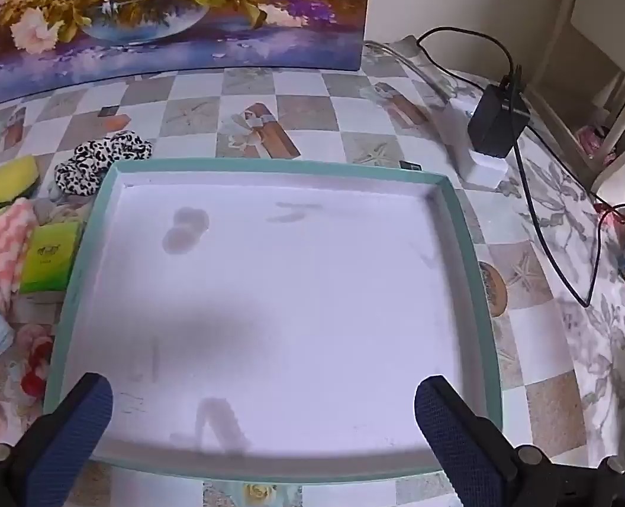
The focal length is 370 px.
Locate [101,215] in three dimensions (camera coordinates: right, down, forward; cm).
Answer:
(-16.5, -3.2, 25.1)

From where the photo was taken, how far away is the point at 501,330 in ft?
0.883

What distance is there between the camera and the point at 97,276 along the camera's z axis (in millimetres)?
241

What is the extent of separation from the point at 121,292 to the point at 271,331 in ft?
0.377

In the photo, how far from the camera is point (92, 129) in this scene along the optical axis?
33.3 cm

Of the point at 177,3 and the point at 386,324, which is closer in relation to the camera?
the point at 386,324

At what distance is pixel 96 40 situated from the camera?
13.79 inches

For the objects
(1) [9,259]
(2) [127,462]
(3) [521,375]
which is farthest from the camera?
(3) [521,375]

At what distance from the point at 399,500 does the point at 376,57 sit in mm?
530

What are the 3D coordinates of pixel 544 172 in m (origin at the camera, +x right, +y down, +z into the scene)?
(0.307, -0.107, 0.398)

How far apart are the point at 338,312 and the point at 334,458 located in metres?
0.101

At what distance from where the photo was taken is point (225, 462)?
19.2cm

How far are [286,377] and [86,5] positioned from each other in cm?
48.4

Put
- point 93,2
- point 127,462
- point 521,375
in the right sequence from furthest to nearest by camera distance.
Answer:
1. point 93,2
2. point 521,375
3. point 127,462

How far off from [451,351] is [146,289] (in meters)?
0.229

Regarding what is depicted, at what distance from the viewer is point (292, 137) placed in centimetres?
34.7

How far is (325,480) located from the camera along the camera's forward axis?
0.183 meters

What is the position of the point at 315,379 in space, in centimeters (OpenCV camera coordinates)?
(0.3, 8.2, 22.7)

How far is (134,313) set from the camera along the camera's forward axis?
0.233m

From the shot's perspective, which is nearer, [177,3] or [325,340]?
[325,340]

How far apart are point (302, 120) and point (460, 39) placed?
35.8cm

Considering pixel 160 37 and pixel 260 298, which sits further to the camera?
pixel 160 37

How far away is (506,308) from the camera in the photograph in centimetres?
28.0
